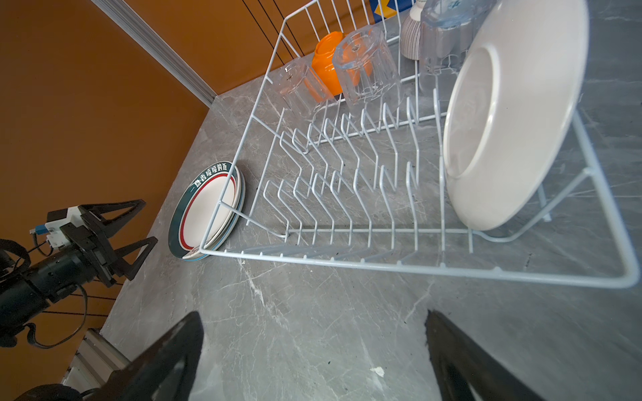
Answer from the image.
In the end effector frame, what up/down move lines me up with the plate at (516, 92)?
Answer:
The plate at (516, 92) is 7.8 centimetres up.
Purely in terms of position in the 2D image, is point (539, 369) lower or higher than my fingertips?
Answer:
Point (539, 369) is lower in the 2D image.
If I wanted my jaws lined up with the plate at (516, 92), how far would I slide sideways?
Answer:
Roughly 12.4 centimetres right.
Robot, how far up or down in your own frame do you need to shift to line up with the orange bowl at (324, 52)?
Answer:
11.8 centimetres up.
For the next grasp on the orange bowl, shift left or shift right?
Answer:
Hmm, right.
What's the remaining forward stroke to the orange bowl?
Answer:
Roughly 39.1 centimetres ahead of the tips.
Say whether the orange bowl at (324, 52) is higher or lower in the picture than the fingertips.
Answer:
In the picture, the orange bowl at (324, 52) appears higher than the fingertips.
